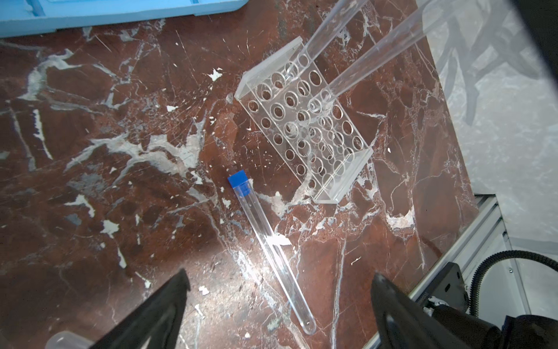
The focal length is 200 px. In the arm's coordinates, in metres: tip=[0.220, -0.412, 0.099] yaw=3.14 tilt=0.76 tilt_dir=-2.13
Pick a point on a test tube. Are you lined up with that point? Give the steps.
Test tube: pixel (245, 193)
Spot straight below the gripper: (230, 251)
Offset right in the image ≈ 0.008 m
Offset up in the image ≈ 0.047 m
Image right, in the arm's axes = (cos(yaw), sin(yaw)) = (cos(3.14), sin(3.14)) = (-1.000, 0.002)
Image up, in the arm's axes = (-sin(yaw), cos(yaw)) = (-0.002, -1.000)
Move = offset right × image right + offset up × image up = 0.008 × (-1.000, 0.002) + 0.047 × (-0.002, -1.000) = (-0.008, -0.047) m
Goal = tip + move = (0.220, -0.412) + (-0.008, -0.047) = (0.212, -0.459) m
Distance to move = √((-0.008)² + (-0.047)²) = 0.048 m
Lined up (within 0.02 m)? 0.048 ≥ 0.02, so no
